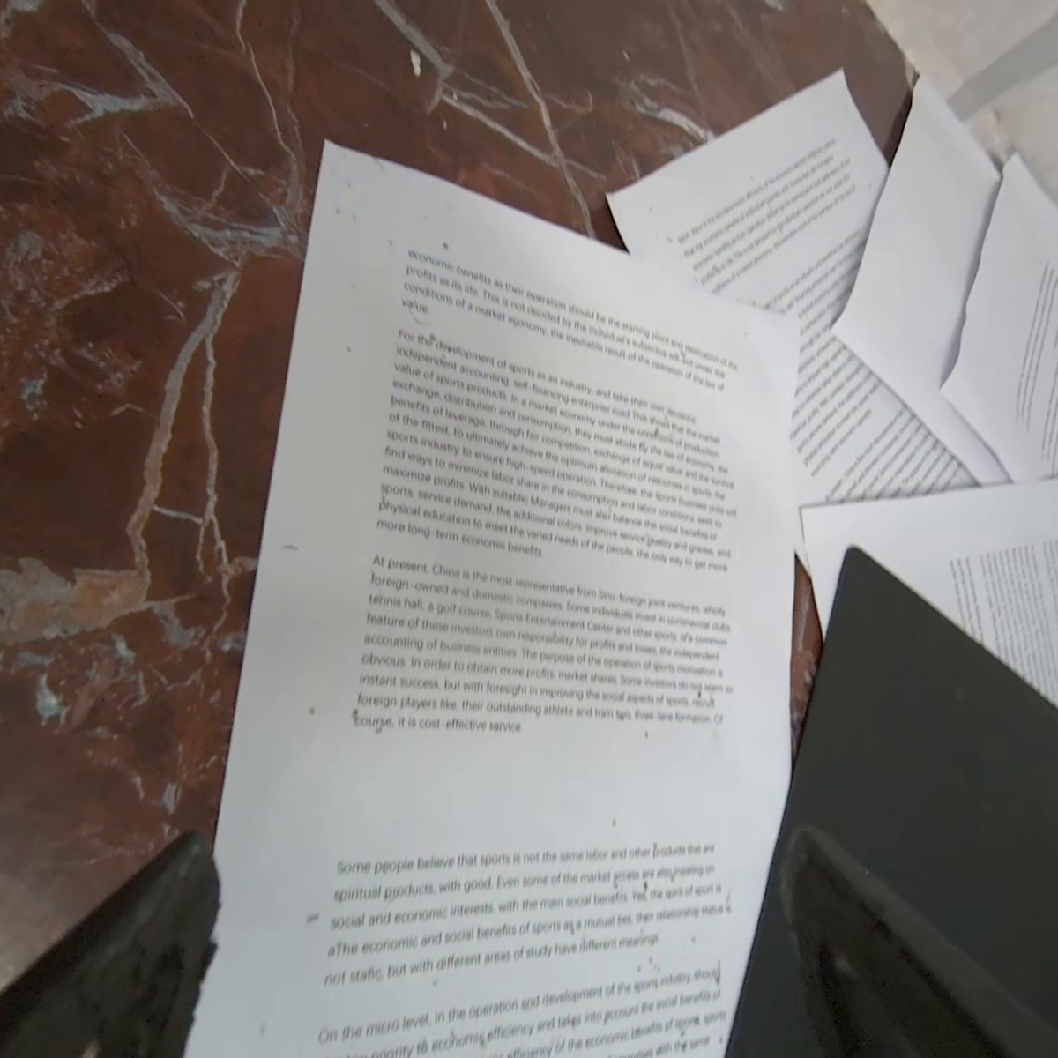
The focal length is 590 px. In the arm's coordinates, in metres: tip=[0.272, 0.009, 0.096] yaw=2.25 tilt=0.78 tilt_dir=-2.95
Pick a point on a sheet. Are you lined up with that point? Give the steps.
Sheet: at (511, 758)
Going straight down, the gripper lands at: (365, 775)
Offset right in the image ≈ 0.047 m
Offset up in the image ≈ 0.001 m
Image right, in the arm's axes = (cos(yaw), sin(yaw)) = (cos(2.25), sin(2.25)) = (-0.628, 0.778)
Image up, in the arm's axes = (-sin(yaw), cos(yaw)) = (-0.778, -0.628)
Move = offset right * image right + offset up * image up = 0.047 * (-0.628, 0.778) + 0.001 * (-0.778, -0.628) = (-0.030, 0.036) m
New position = tip + move = (0.272, 0.009) + (-0.030, 0.036) = (0.242, 0.045) m
Length of the move = sqrt((-0.030)^2 + 0.036^2) = 0.047 m
Lined up (within 0.02 m)? 0.047 >= 0.02, so no
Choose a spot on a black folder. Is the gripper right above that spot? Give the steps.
Black folder: at (964, 817)
Going straight down, the gripper lands at: (365, 775)
Offset right in the image ≈ 0.278 m
Offset up in the image ≈ -0.039 m
Image right, in the arm's axes = (cos(yaw), sin(yaw)) = (cos(2.25), sin(2.25)) = (-0.628, 0.778)
Image up, in the arm's axes = (-sin(yaw), cos(yaw)) = (-0.778, -0.628)
Move = offset right * image right + offset up * image up = 0.278 * (-0.628, 0.778) + (-0.039) * (-0.778, -0.628) = (-0.144, 0.241) m
New position = tip + move = (0.272, 0.009) + (-0.144, 0.241) = (0.128, 0.250) m
Length of the move = sqrt((-0.144)^2 + 0.241^2) = 0.281 m
Lined up (within 0.02 m)? 0.281 >= 0.02, so no
